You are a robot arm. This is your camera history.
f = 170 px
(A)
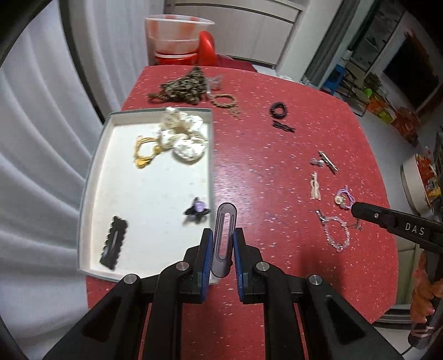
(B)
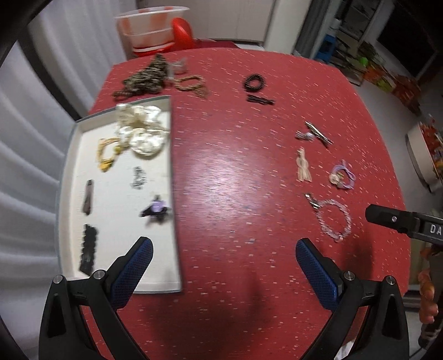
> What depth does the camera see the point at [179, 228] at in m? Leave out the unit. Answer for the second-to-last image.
0.237
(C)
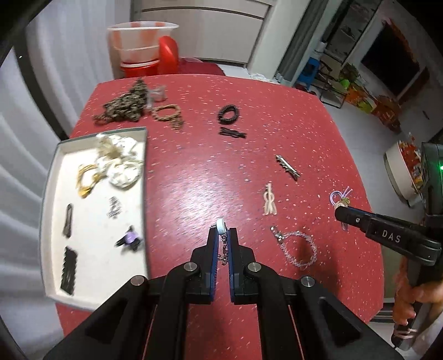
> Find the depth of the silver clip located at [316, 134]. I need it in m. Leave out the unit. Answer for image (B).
0.278
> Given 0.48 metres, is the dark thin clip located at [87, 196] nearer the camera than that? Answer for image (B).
Yes.
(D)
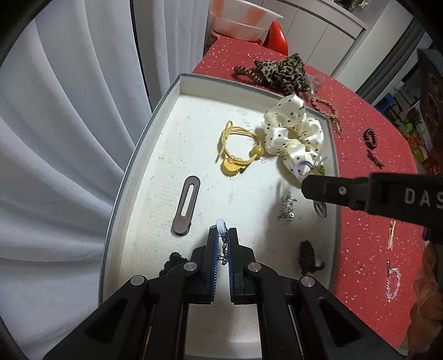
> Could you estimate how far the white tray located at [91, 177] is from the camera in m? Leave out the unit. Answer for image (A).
0.222
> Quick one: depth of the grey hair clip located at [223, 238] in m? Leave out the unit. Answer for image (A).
0.124
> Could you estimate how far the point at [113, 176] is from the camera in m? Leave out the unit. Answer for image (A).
0.249
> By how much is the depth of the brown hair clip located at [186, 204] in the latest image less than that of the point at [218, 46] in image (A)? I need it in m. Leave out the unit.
1.055
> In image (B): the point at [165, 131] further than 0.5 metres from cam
No.
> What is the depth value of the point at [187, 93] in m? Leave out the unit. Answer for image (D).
0.199
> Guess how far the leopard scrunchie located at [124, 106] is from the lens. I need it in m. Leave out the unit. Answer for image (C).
0.275
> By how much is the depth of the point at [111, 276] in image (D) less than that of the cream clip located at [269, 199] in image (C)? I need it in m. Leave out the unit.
0.173
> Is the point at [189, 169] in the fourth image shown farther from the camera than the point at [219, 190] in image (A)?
No.
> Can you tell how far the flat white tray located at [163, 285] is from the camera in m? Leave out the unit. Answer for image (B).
0.190
